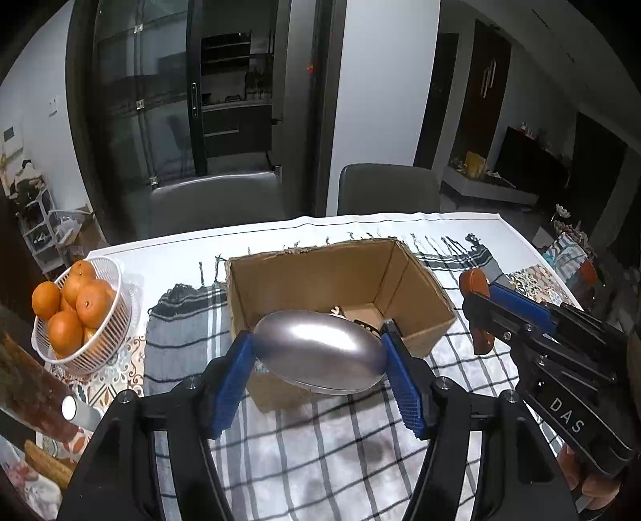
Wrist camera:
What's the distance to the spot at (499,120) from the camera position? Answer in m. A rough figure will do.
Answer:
1.98 metres
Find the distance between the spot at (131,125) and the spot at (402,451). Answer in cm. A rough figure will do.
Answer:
175 centimetres
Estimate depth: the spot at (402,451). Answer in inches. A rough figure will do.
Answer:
10 inches
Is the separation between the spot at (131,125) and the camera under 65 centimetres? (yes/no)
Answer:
no
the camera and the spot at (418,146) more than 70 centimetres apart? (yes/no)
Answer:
yes
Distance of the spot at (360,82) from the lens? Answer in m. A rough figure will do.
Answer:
1.03 metres
